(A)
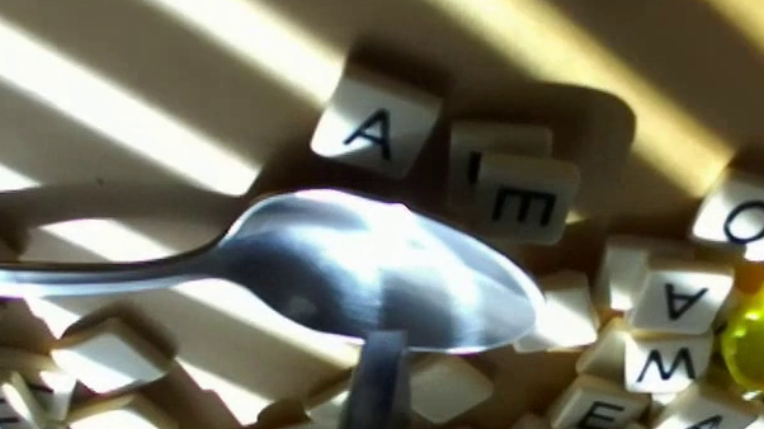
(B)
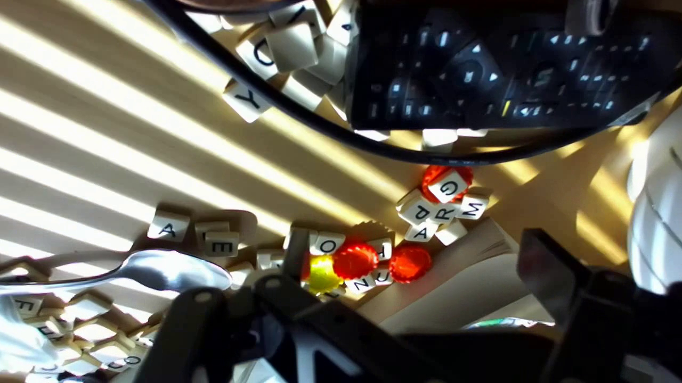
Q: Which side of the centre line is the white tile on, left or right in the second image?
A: right
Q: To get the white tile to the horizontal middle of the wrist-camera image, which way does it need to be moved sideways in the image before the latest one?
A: right
